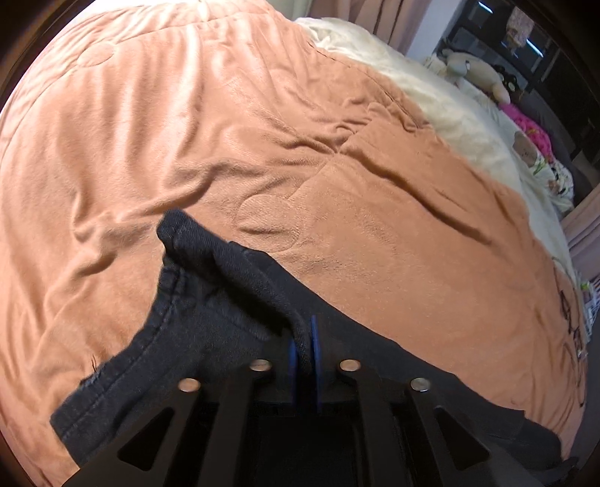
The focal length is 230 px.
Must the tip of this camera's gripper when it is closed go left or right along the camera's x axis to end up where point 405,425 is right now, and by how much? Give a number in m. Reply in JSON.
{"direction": "right", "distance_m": 0.032}

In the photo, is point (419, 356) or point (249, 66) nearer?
point (419, 356)

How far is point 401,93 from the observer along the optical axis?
1.064 feet

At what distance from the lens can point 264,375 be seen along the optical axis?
68 millimetres

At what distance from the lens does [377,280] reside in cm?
17.5

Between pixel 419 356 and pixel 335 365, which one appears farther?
pixel 419 356

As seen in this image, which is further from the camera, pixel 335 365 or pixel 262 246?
pixel 262 246

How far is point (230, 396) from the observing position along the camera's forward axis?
0.189ft

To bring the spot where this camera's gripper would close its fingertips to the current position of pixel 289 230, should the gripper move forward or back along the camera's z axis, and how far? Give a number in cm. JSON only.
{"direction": "forward", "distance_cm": 4.4}

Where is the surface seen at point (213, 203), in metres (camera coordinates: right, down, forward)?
(-0.070, -0.044, 0.169)

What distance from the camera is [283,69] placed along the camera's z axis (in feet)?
0.831

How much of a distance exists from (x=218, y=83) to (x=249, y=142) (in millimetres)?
103

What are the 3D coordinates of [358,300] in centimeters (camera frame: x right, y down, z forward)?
(4.2, 3.1, 16.5)

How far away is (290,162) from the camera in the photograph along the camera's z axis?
0.200 meters

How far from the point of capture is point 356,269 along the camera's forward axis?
17.4 cm

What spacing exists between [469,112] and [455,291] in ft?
1.679

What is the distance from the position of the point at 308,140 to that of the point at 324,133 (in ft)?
0.107

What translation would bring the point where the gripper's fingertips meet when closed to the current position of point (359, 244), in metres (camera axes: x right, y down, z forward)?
(0.047, -0.046, 0.053)

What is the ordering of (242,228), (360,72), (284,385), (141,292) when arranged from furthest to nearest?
(360,72), (242,228), (141,292), (284,385)

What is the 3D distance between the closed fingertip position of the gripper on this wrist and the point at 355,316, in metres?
0.049

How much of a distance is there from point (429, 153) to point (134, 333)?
427mm

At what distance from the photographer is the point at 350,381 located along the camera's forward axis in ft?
0.219

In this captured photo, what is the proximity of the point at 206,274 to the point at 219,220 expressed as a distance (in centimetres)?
6.0

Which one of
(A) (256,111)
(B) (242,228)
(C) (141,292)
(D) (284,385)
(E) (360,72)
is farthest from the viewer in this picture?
(E) (360,72)

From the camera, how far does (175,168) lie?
16.3 cm

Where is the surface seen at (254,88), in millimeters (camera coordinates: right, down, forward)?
(-58, -207, 220)

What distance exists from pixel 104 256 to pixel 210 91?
0.660 feet
